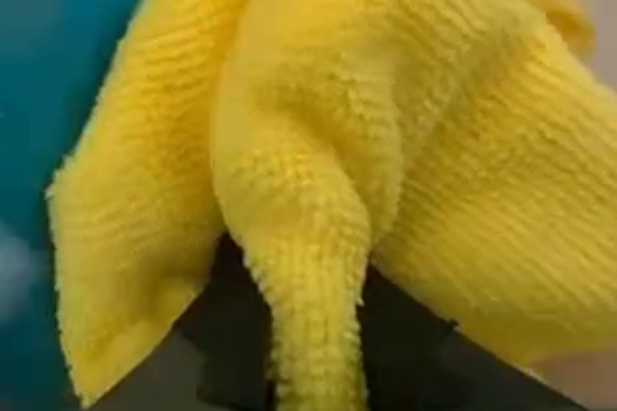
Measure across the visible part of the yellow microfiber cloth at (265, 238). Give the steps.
Physical size ≈ 11.0 cm
Opposite edges: (74, 384), (574, 4)
Size in the image = √((574 - 74)² + (384 - 4)²) = 628 px
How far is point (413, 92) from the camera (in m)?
0.100
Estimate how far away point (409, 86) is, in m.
0.099
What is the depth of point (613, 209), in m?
0.104
